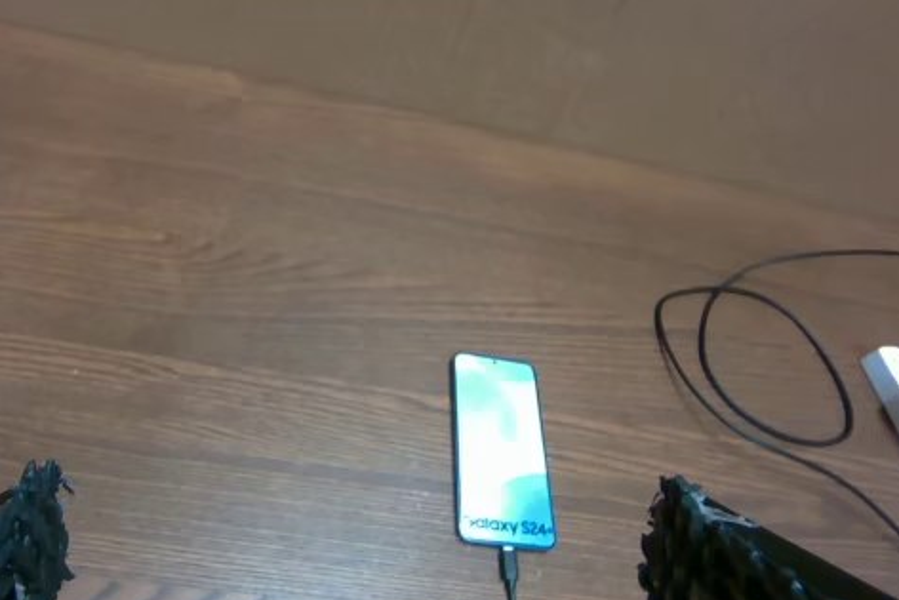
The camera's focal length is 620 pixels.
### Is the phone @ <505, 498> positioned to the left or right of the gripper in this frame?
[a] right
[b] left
a

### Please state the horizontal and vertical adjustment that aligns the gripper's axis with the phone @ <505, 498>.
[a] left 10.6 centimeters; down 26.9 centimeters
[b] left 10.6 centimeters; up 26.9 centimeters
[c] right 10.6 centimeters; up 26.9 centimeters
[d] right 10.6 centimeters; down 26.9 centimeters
d

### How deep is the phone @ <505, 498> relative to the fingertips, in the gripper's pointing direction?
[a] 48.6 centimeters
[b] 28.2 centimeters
b

